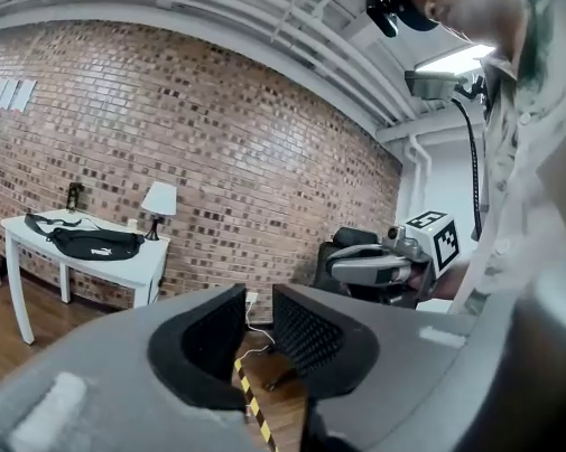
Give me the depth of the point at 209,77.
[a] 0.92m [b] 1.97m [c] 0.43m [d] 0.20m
a
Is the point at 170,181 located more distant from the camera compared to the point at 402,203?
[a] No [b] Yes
a
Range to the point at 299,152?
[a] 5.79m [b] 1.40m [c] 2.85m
b
